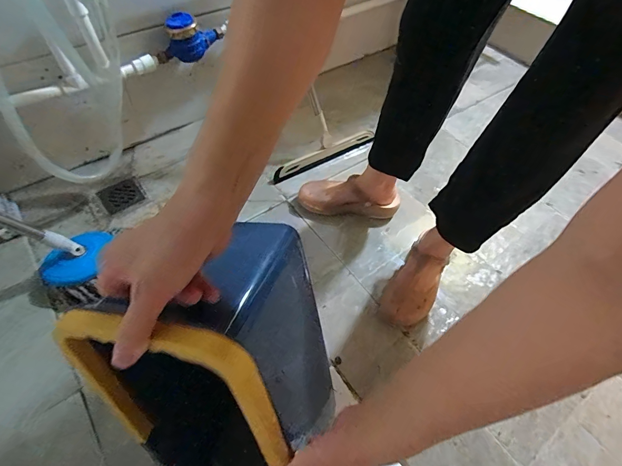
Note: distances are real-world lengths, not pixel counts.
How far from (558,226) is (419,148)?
521 mm

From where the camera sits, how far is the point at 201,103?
1.015 m

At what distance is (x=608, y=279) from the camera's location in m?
0.186

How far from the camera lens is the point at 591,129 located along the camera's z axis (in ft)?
1.518

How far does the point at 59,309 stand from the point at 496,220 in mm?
887

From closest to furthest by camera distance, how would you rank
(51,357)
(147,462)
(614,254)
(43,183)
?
(614,254) < (147,462) < (51,357) < (43,183)

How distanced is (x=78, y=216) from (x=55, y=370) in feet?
1.269

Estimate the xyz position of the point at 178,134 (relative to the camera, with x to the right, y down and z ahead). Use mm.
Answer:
(-403, -301, 1055)

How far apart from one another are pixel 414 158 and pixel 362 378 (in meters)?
0.463

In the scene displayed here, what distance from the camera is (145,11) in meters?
0.769

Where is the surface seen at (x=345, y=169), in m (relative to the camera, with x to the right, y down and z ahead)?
(0.101, -0.188, 1.037)

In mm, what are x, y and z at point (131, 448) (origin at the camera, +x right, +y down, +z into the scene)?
(-317, 383, 610)

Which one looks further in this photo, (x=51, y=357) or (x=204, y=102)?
(x=204, y=102)

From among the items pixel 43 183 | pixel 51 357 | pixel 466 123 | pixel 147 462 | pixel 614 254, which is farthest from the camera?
pixel 466 123

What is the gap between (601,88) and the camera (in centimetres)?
43.6

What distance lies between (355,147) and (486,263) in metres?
0.483

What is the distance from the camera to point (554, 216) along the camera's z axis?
950 millimetres

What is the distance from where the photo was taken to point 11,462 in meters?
0.568

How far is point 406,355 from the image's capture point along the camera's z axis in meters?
0.726

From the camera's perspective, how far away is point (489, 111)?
1.189 m

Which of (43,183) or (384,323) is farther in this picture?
(43,183)

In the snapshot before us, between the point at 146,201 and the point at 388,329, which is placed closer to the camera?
the point at 388,329

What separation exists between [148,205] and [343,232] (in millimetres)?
516
